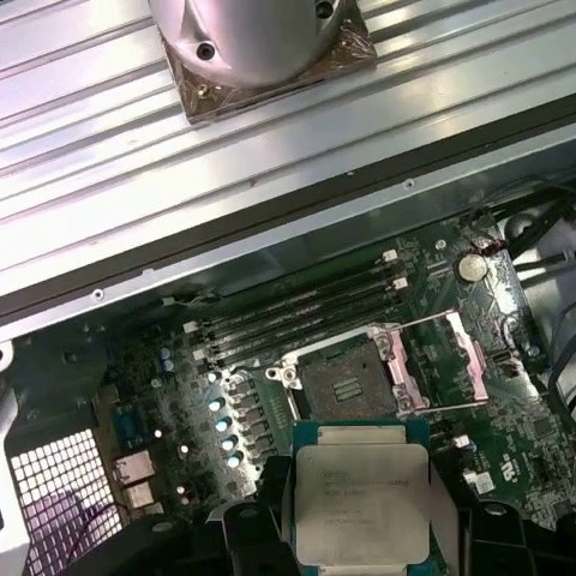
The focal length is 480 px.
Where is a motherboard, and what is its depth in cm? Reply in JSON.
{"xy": [328, 327], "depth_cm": 34.2}
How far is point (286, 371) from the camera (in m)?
0.338
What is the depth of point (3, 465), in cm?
21.1
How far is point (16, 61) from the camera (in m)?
0.387
